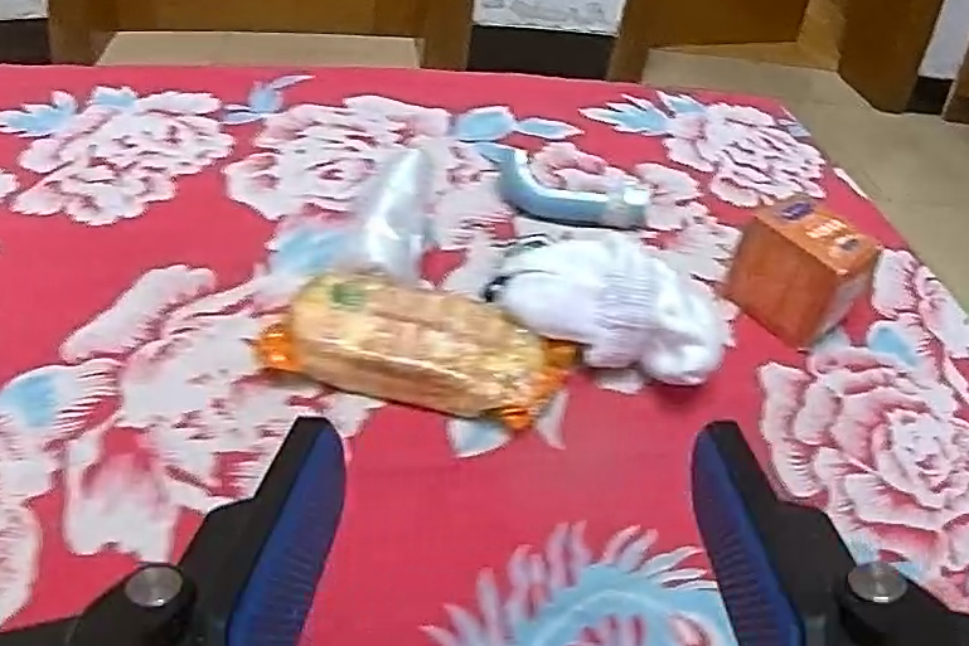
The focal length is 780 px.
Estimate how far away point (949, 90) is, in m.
2.11
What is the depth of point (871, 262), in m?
0.31
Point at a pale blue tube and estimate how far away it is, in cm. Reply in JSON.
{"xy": [567, 197], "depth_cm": 35.5}
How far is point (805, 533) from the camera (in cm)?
8.7
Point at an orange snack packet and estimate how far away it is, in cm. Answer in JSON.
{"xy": [416, 348], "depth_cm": 25.1}
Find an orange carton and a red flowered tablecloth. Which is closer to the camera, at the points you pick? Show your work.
Orange carton: at (800, 266), depth ~ 30.2 cm
Red flowered tablecloth: at (132, 537), depth ~ 19.2 cm
Comparison: 19.2 < 30.2
Closer to the camera: red flowered tablecloth
